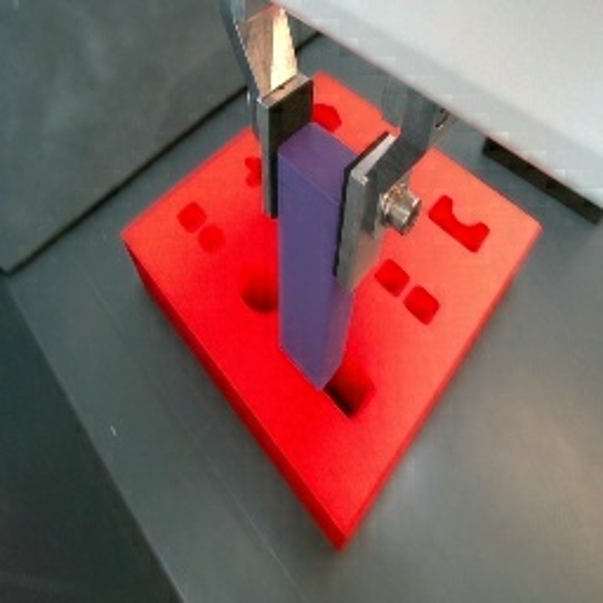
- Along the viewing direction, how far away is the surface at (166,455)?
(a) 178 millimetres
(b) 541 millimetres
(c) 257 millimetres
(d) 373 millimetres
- (c) 257 millimetres
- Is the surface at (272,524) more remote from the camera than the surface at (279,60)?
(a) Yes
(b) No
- (a) Yes
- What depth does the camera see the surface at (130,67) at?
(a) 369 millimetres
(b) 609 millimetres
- (a) 369 millimetres
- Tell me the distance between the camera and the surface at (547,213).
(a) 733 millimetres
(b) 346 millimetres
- (b) 346 millimetres
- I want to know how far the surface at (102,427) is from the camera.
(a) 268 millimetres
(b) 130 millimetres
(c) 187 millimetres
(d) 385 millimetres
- (a) 268 millimetres
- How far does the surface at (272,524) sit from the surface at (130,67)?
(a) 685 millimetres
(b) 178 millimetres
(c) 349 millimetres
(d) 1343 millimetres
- (c) 349 millimetres
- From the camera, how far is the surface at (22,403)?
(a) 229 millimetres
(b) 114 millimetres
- (a) 229 millimetres
